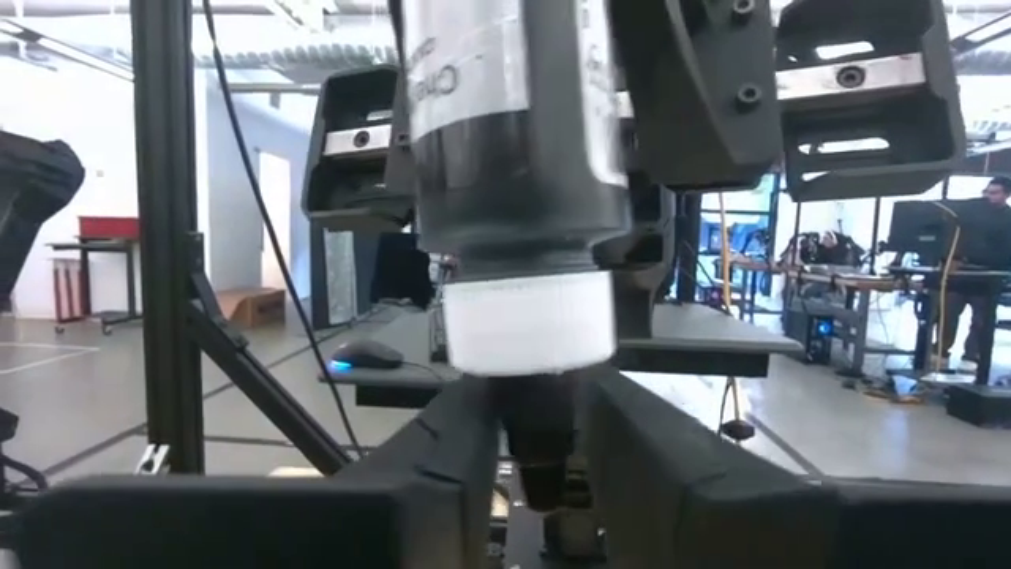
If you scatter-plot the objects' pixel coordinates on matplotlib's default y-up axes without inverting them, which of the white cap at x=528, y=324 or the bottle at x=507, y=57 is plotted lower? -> The bottle
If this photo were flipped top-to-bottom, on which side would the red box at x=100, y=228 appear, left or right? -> Left
